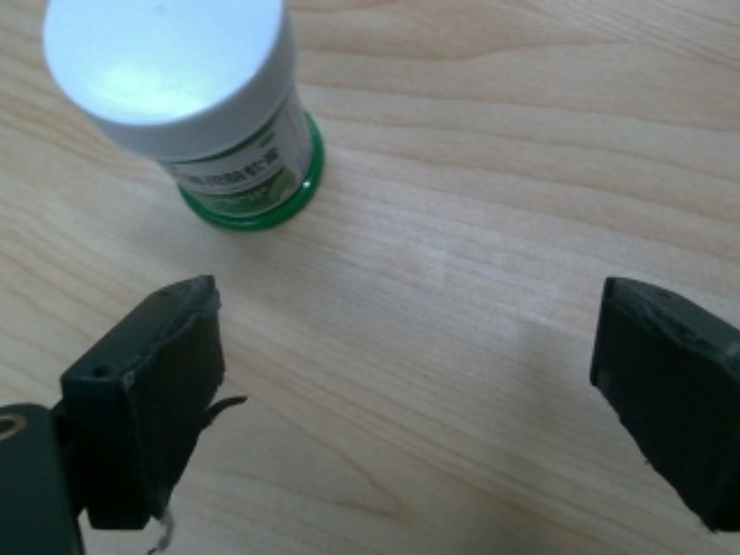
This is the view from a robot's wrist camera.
(1) Is the small bottle at (183, 98) in front of pixel (486, 257), as seen from the camera? (Y/N)
Solution: Y
(2) Is pixel (431, 237) in front of pixel (220, 72), as seen from the camera? (Y/N)
Solution: N
(3) Distance of pixel (290, 211) from the lens?
Solution: 126 mm
(4) Give me the range from the camera to pixel (116, 211).
Solution: 132 mm
(5) From where this photo was taken, how far away is pixel (77, 260)?
Solution: 129 mm
(6) Let me know the depth of pixel (706, 89).
Solution: 131 mm
